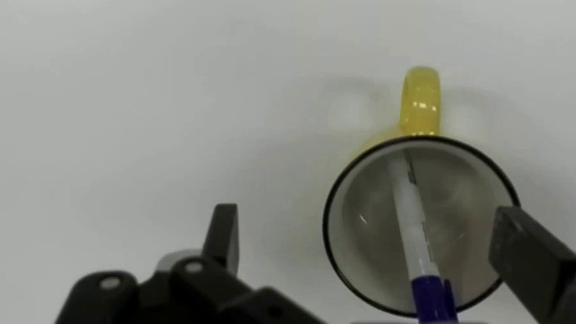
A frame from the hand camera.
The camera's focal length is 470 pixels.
- Camera distance of the surface at (x=188, y=262)?
- 11.5 centimeters
- depth check: the surface at (x=540, y=286) beyond the surface at (x=46, y=129)? Write 1 for yes and 0 for no.
- 0
- The surface at (x=352, y=63): less than 23 centimeters from camera? Write 1 for yes and 0 for no.
- 0
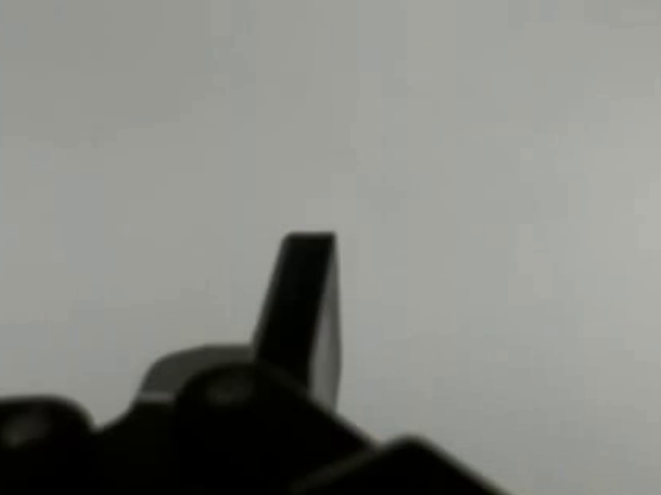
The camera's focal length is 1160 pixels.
- Camera distance of the surface at (x=504, y=300)?
- 43.8 centimeters
- The surface at (x=182, y=125): less than 20 centimeters from camera? Write 1 for yes and 0 for no.
- 0
